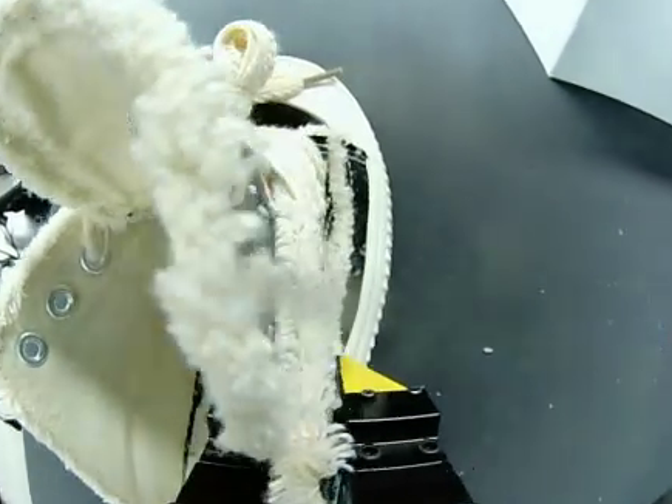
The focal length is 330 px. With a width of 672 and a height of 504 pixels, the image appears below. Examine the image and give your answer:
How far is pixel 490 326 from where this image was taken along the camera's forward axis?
0.452 feet

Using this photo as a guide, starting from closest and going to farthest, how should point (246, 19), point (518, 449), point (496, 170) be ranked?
point (518, 449) < point (496, 170) < point (246, 19)

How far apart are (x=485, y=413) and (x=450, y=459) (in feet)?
0.09

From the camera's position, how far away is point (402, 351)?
0.14m

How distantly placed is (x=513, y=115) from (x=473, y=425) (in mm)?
180

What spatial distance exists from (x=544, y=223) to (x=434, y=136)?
78mm

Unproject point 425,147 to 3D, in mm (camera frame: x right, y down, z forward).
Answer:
(49, -56, 167)

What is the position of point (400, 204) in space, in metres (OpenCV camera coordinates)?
(0.032, -0.023, 0.158)

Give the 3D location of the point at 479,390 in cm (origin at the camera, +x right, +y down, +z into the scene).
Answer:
(6.6, 6.3, 12.9)

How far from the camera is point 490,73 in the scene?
0.18 metres

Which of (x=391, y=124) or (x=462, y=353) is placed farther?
(x=391, y=124)

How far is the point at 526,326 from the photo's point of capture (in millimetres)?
136

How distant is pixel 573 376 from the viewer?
126mm

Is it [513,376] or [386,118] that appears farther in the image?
[386,118]

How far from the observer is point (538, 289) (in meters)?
0.14

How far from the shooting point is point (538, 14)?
0.19 meters

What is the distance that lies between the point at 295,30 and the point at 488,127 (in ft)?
0.52

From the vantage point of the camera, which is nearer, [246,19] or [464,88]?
[464,88]

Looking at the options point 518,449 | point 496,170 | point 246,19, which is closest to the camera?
point 518,449

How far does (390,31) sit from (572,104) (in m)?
0.15

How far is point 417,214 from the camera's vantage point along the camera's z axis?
156mm

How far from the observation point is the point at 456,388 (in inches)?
5.14

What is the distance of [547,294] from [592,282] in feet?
0.11
